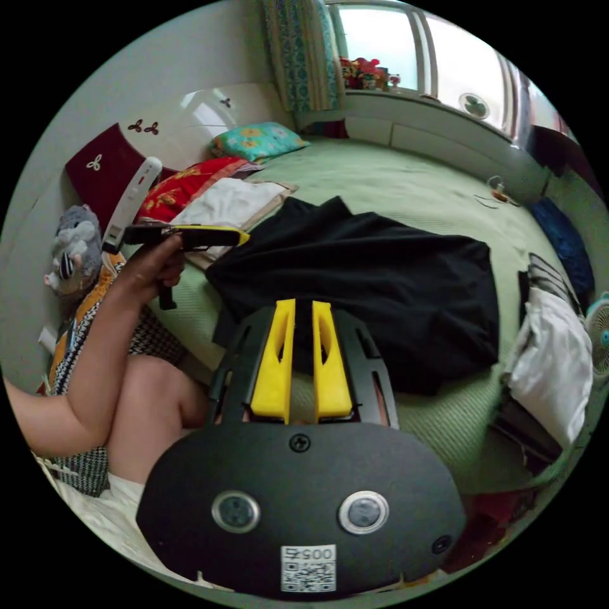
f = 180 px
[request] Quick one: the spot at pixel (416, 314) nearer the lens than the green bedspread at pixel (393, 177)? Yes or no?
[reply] yes
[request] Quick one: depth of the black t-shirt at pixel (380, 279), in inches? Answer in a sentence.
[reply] Looking through the camera, the black t-shirt at pixel (380, 279) is about 10.7 inches away.
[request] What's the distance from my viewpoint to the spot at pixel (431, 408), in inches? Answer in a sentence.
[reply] Seen from the camera, the spot at pixel (431, 408) lies at a depth of 6.5 inches.
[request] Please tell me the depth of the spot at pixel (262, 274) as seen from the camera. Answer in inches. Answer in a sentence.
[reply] The photo places the spot at pixel (262, 274) at a depth of 12.1 inches.
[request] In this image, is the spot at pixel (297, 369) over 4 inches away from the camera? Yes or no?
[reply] yes
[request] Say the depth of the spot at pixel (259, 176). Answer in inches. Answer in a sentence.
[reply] In this image, the depth of the spot at pixel (259, 176) is roughly 24.5 inches.
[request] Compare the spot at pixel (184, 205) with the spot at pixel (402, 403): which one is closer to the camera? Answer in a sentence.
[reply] Between the spot at pixel (184, 205) and the spot at pixel (402, 403), the one closer to the camera is the spot at pixel (402, 403).
